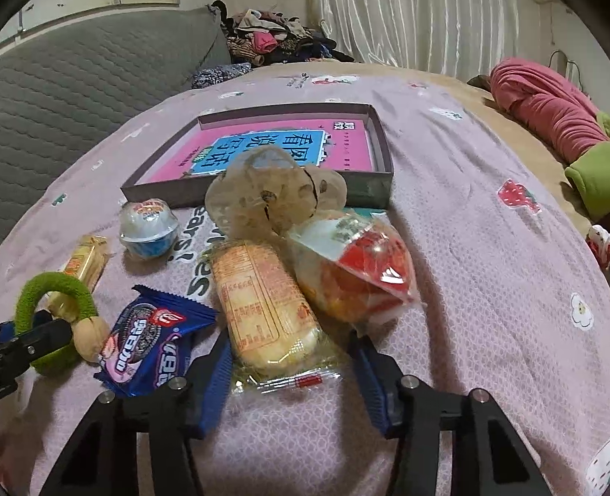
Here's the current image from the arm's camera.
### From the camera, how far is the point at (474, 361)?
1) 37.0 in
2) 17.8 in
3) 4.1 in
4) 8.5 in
3

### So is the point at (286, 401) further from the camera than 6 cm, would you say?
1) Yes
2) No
1

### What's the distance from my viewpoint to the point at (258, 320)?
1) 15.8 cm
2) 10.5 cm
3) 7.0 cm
2

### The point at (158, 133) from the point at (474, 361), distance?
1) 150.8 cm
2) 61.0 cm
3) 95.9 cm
2

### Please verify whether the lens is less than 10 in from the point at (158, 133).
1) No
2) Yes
1

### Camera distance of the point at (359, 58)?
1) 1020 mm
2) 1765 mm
2

